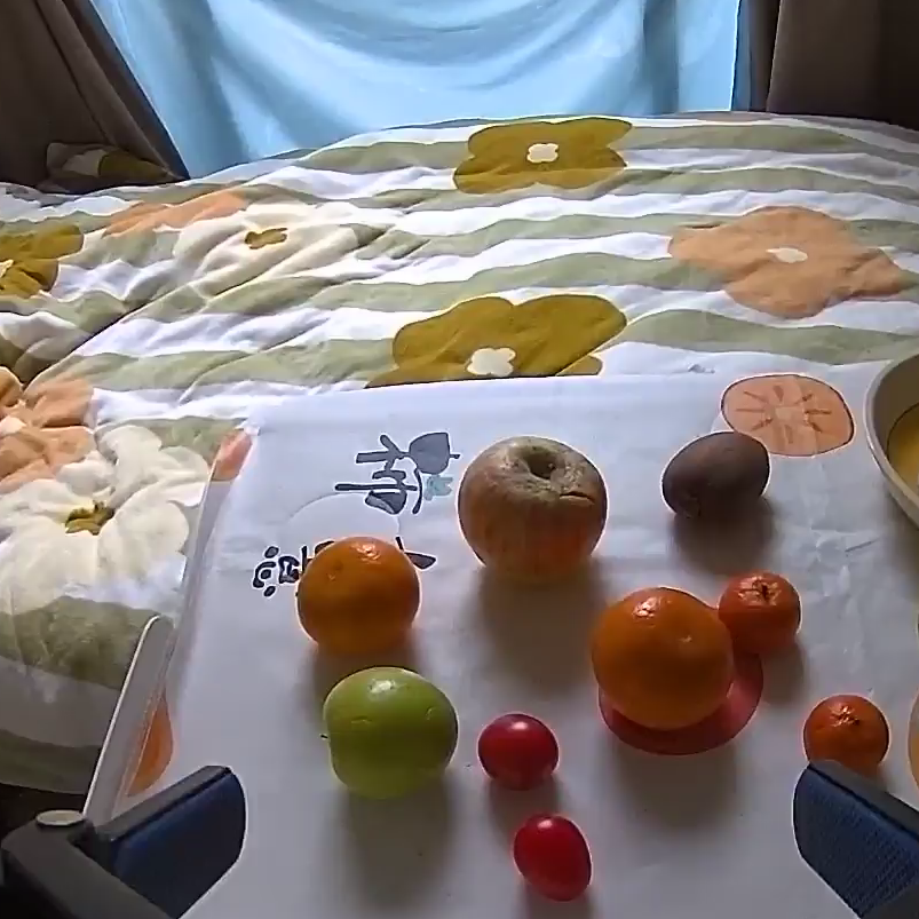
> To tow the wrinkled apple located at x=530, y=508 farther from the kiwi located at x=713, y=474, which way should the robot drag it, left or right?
left
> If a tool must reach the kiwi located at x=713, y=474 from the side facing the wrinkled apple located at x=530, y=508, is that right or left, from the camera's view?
left
